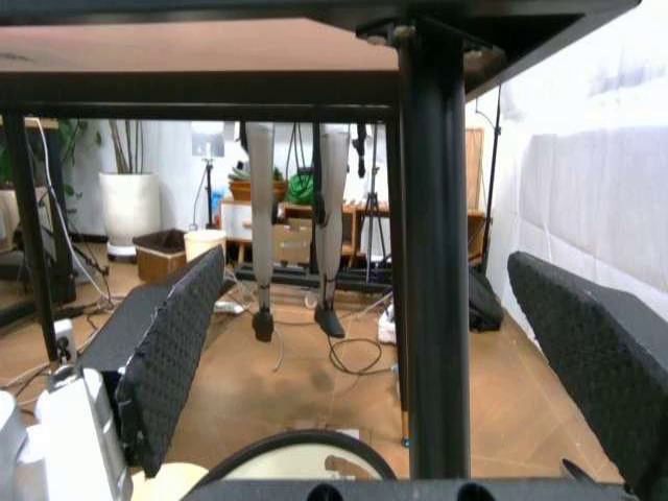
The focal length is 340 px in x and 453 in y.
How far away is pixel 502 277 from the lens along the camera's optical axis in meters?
1.846

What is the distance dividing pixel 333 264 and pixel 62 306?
161.7 cm

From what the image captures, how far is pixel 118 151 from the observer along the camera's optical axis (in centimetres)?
251.7

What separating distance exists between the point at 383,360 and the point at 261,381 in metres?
0.537

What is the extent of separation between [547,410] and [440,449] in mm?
1227

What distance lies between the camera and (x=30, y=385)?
124.2 cm

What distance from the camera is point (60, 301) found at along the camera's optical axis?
1.852 meters

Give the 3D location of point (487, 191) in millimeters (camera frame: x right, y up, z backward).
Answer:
(957, 275, -2059)

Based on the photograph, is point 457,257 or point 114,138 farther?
point 114,138

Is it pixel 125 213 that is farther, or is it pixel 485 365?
pixel 125 213

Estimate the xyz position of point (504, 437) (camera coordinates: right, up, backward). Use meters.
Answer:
(0.559, -0.451, -1.082)

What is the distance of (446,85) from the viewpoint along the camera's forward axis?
0.225 m

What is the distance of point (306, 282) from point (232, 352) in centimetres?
57.2

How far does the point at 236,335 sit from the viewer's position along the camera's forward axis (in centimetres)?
164.7

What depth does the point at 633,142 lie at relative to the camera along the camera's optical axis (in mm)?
925

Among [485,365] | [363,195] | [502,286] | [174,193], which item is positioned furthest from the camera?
[174,193]

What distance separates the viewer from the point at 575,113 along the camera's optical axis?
1.191m

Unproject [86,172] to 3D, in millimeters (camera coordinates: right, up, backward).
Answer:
(-2112, 507, -2885)

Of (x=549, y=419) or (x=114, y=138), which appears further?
(x=114, y=138)

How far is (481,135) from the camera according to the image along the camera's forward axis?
2.051 meters

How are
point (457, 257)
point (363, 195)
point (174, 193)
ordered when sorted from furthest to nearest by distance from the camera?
point (174, 193)
point (363, 195)
point (457, 257)

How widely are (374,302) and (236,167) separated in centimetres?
124.3

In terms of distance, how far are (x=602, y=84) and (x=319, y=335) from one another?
1.320m
